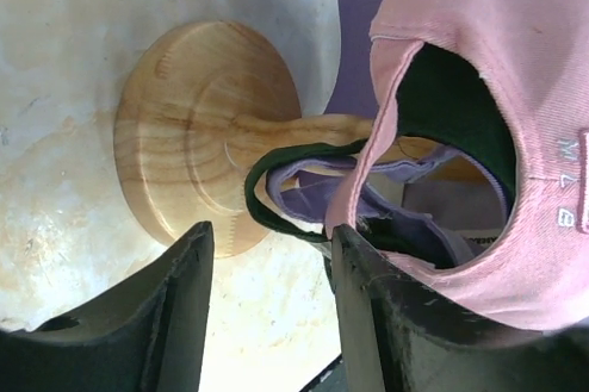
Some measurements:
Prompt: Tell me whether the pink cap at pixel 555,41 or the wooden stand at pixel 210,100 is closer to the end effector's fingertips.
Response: the pink cap

